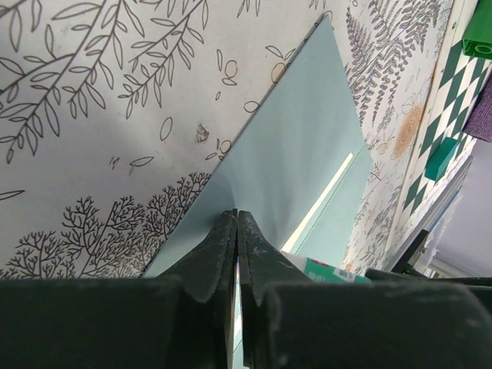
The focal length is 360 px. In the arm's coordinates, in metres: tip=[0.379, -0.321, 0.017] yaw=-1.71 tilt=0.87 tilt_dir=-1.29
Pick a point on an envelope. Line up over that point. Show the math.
Envelope: pixel (295, 137)
Where the gripper would land: (228, 213)
Gap right in the image ~ 0.042 m
Gap up in the image ~ 0.021 m
Image right, in the arm's axes = (cos(yaw), sin(yaw)) = (cos(-1.71), sin(-1.71)) = (-0.139, -0.990)
Image up, in the arm's axes = (-sin(yaw), cos(yaw)) = (0.990, -0.139)
Move = gap right * image right + gap up * image up = 0.042 * (-0.139, -0.990) + 0.021 * (0.990, -0.139) = (0.015, -0.044) m
Target = tip + move = (0.379, -0.321) + (0.015, -0.044) = (0.394, -0.365) m
Length of the move = sqrt(0.015**2 + (-0.044)**2) = 0.046 m
Lined up before the move (within 0.02 m)? 0.046 >= 0.02, so no
